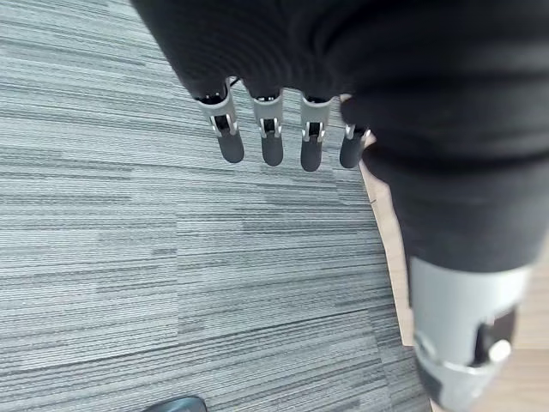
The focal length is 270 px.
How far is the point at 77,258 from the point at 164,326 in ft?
0.608

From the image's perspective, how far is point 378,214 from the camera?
72.8 centimetres

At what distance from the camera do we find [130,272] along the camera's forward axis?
474 mm

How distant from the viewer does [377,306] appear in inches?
24.82

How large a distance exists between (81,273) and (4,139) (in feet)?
0.973

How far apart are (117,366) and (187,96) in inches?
23.49

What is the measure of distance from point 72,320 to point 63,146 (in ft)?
1.086

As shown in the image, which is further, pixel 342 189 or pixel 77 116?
pixel 342 189

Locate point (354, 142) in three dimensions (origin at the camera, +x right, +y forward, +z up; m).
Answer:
(0.041, 0.148, 0.044)

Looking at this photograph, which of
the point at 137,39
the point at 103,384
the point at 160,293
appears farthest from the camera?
the point at 137,39

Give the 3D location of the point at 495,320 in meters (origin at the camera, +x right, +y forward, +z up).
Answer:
(0.051, 0.064, -0.024)

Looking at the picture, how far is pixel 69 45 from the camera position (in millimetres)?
611

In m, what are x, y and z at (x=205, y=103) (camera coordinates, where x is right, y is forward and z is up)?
(-0.033, 0.118, 0.052)

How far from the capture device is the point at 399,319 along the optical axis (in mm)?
641

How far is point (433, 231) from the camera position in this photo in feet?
0.198

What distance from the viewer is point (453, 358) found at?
2.83 inches

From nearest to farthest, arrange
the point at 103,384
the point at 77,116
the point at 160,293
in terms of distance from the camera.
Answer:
the point at 103,384 < the point at 160,293 < the point at 77,116

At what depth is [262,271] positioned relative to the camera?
56.1cm

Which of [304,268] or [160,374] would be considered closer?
[160,374]

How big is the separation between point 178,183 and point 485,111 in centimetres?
59.0

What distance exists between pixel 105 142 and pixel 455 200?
65.5 centimetres

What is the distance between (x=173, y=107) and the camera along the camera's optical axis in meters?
0.646

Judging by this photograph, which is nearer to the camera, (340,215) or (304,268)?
(304,268)
